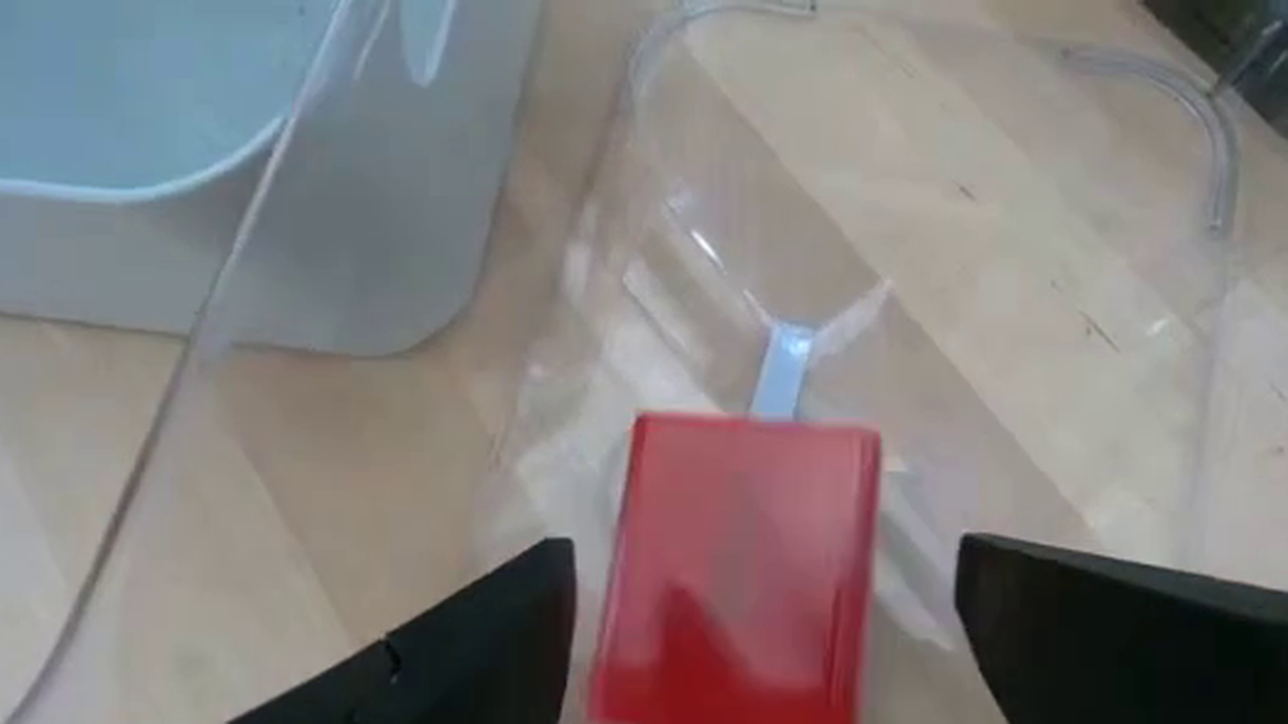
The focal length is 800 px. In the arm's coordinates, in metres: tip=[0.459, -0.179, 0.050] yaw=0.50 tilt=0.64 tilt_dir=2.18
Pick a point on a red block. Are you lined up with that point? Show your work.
Red block: pixel (737, 585)
Spot straight below the gripper: (775, 594)
Gap right in the picture ≈ -0.007 m
Gap up in the picture ≈ 0.002 m
Picture right, in the arm's axes = (cos(yaw), sin(yaw)) = (cos(0.50), sin(0.50)) = (0.878, 0.479)
Picture up, in the arm's axes = (-sin(yaw), cos(yaw)) = (-0.479, 0.878)
Move = gap right × picture right + gap up × picture up = -0.007 × (0.878, 0.479) + 0.002 × (-0.479, 0.878) = (-0.007, -0.002) m
Target = tip + move = (0.459, -0.179) + (-0.007, -0.002) = (0.452, -0.181) m
Distance to move = √((-0.007)² + (-0.002)²) = 0.007 m
Lined up (within 0.02 m)? 0.007 < 0.02, so yes
